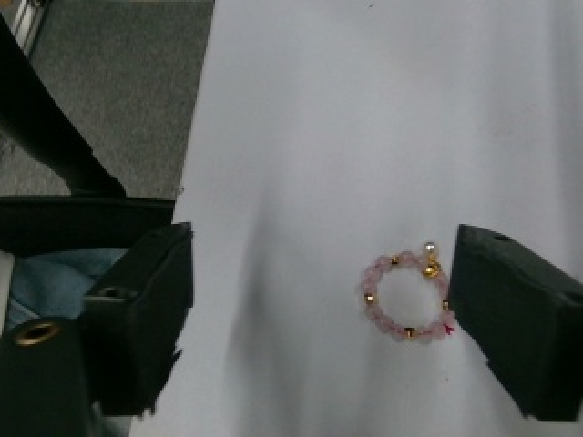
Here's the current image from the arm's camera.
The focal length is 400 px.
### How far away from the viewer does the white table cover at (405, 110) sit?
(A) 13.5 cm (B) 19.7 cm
A

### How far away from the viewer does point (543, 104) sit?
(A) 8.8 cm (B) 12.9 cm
B

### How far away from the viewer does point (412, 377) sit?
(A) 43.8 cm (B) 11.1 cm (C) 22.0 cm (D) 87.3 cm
B

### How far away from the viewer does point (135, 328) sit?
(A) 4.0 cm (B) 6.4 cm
B

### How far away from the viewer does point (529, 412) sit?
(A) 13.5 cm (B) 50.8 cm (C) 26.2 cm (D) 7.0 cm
D

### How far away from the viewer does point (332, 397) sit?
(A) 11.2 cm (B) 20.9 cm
A

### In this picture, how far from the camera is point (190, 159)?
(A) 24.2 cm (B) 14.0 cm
B

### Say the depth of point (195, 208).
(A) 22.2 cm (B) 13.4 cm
B

